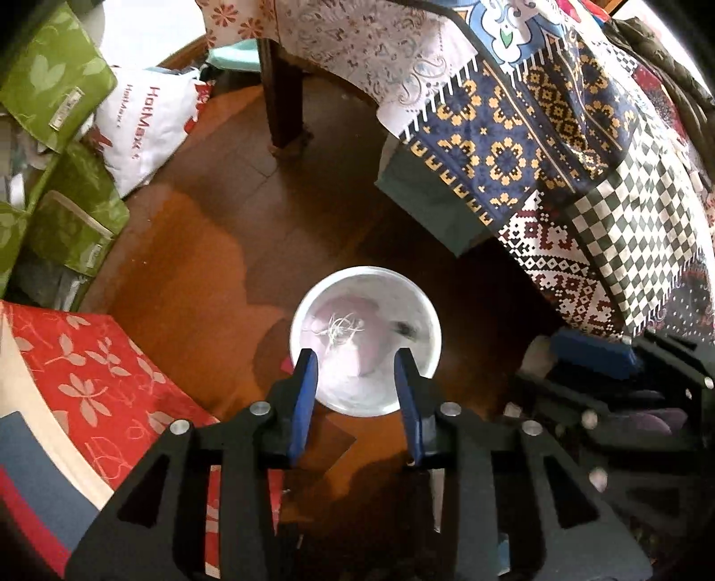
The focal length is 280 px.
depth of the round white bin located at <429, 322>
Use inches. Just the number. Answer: 13.3
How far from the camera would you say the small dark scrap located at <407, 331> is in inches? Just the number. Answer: 15.6
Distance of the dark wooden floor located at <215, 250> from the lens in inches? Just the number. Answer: 20.3
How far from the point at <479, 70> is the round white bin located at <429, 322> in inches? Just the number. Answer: 11.2
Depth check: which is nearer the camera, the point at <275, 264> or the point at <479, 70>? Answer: point at <479, 70>
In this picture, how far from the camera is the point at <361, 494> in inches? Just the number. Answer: 19.1
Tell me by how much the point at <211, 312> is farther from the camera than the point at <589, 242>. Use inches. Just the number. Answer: 12.1
